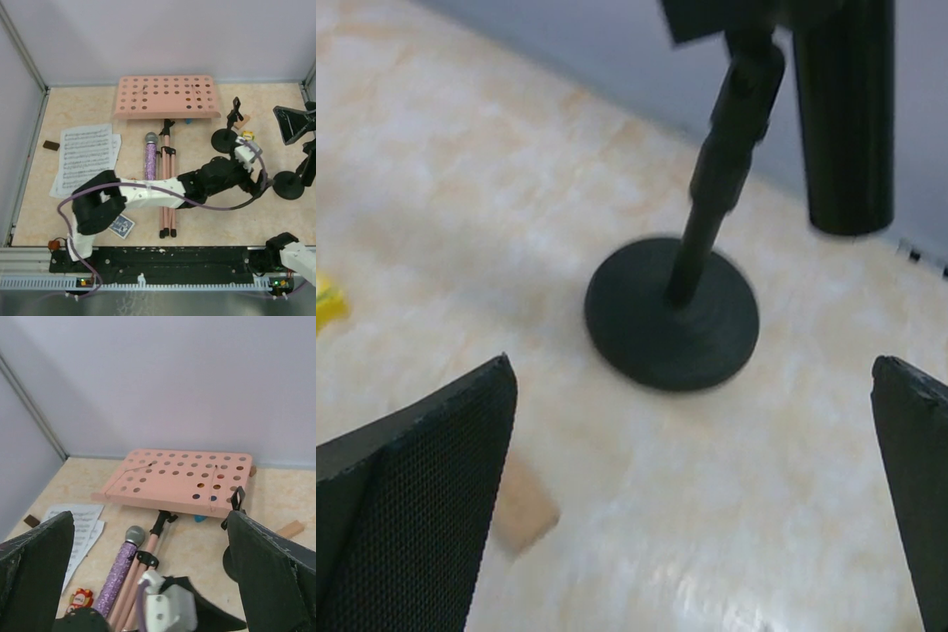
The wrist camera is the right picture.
(1) The black microphone at pixel x=848, y=96 is how far from the camera, in inches? Round it.
Solution: 8
(2) What lateral offset separates the black microphone at pixel x=848, y=96 from the gripper's fingertips, in inches? Round it.
Solution: right: 2
